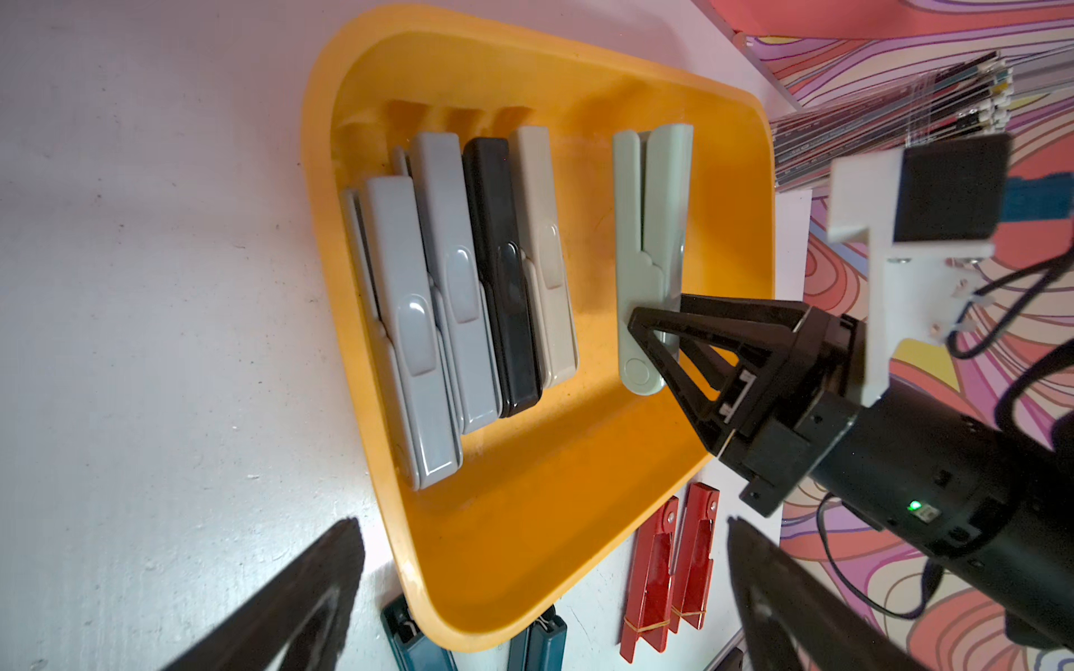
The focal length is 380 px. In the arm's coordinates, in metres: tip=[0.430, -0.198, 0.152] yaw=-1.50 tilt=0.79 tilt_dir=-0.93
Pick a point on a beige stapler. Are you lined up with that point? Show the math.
Beige stapler: at (546, 249)
Spot straight below the gripper: (396, 434)
Gap right in the image ≈ 0.083 m
Gap up in the image ≈ 0.082 m
Image right, in the arm's axes = (cos(yaw), sin(yaw)) = (cos(-1.50), sin(-1.50)) = (0.071, -0.997)
Image up, in the arm's axes = (-sin(yaw), cos(yaw)) = (0.997, 0.071)
Move = gap right * image right + gap up * image up = 0.083 * (0.071, -0.997) + 0.082 * (0.997, 0.071) = (0.088, -0.077) m
Target = tip + move = (0.430, -0.198) + (0.088, -0.077) = (0.518, -0.275) m
Distance to move = sqrt(0.088^2 + (-0.077)^2) = 0.117 m
Lined up (within 0.02 m)? 0.117 >= 0.02, so no
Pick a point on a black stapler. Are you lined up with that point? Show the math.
Black stapler: at (502, 273)
Spot straight below the gripper: (396, 434)
Gap right in the image ≈ 0.054 m
Gap up in the image ≈ 0.069 m
Image right, in the arm's axes = (cos(yaw), sin(yaw)) = (cos(-1.50), sin(-1.50)) = (0.071, -0.997)
Image up, in the arm's axes = (-sin(yaw), cos(yaw)) = (0.997, 0.071)
Move = gap right * image right + gap up * image up = 0.054 * (0.071, -0.997) + 0.069 * (0.997, 0.071) = (0.073, -0.049) m
Target = tip + move = (0.430, -0.198) + (0.073, -0.049) = (0.503, -0.247) m
Distance to move = sqrt(0.073^2 + (-0.049)^2) = 0.088 m
Lined up (within 0.02 m)? 0.088 >= 0.02, so no
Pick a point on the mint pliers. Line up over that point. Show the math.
Mint pliers: at (650, 221)
Spot straight below the gripper: (396, 434)
Gap right in the image ≈ 0.125 m
Gap up in the image ≈ 0.096 m
Image right, in the arm's axes = (cos(yaw), sin(yaw)) = (cos(-1.50), sin(-1.50)) = (0.071, -0.997)
Image up, in the arm's axes = (-sin(yaw), cos(yaw)) = (0.997, 0.071)
Move = gap right * image right + gap up * image up = 0.125 * (0.071, -0.997) + 0.096 * (0.997, 0.071) = (0.105, -0.118) m
Target = tip + move = (0.430, -0.198) + (0.105, -0.118) = (0.535, -0.316) m
Distance to move = sqrt(0.105^2 + (-0.118)^2) = 0.158 m
Lined up to begin with (within 0.02 m)? 0.158 >= 0.02, so no
